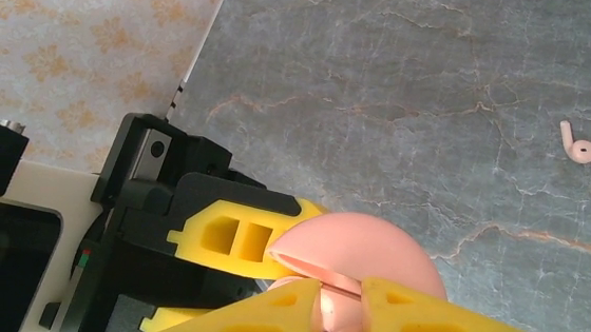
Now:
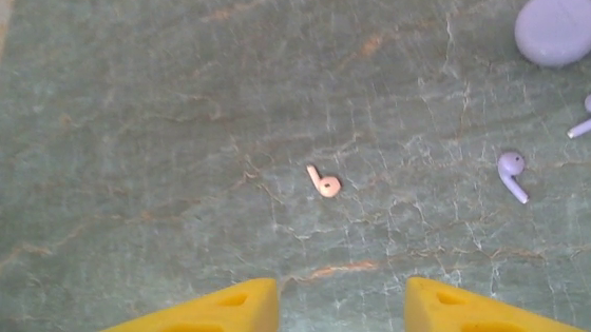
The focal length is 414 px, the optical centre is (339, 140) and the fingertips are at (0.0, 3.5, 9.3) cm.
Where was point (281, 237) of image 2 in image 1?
[498, 182]
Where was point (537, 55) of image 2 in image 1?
out of view
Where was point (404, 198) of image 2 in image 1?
out of view
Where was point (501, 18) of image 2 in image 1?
out of view
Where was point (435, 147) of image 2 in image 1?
out of view
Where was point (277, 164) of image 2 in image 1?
[521, 106]
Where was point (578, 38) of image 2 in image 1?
out of view
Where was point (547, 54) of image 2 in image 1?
out of view
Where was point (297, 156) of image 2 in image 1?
[550, 105]
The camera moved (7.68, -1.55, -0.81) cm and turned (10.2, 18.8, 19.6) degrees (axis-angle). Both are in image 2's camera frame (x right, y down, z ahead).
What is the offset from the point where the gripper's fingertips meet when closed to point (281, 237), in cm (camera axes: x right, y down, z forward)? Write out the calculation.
Same point in image 1: (498, 182)
Lens distortion: small
Corrected for the turn = (498, 182) rotated by (-10.2, -18.8, -19.6) degrees = (376, 221)
Shift in x = 376 - 281 = 95 px
Pixels from centre = 376 - 339 = 37 px
Depth = (focal length * move right - pixels from centre * move ahead) / shift = (414 * 7.68 - 37 * (-0.81)) / 95 = (3179.52 - (-29.97)) / 95 = 3209.49 / 95 = 33.8 cm
Right of the camera = (x - centre x) * depth / focal length = (281 - 339) * 33.8 / 414 = -4.7 cm
Down from the camera = (y - centre y) * depth / focal length = (237 - 140) * 33.8 / 414 = 7.9 cm
Offset = (right, down, depth) - fingertips = (-4.7, 7.9, 33.8) - (0.0, 3.5, 9.3) = (-4.7, 4.4, 24.5) cm
Is that point where the fingertips would close? no
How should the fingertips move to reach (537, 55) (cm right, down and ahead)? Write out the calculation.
Same point in image 1: out of view, so can't triangulate
Depth by eye ≈ 26.0 cm
Right of the camera = (x - centre x) * depth / focal length = (537 - 339) * 26.0 / 414 = 12.4 cm
Down from the camera = (y - centre y) * depth / focal length = (55 - 140) * 26.0 / 414 = -5.3 cm
Offset = (right, down, depth) - fingertips = (12.4, -5.3, 26.0) - (0.0, 3.5, 9.3) = (12.4, -8.8, 16.7) cm
Is that point where the fingertips would close? no
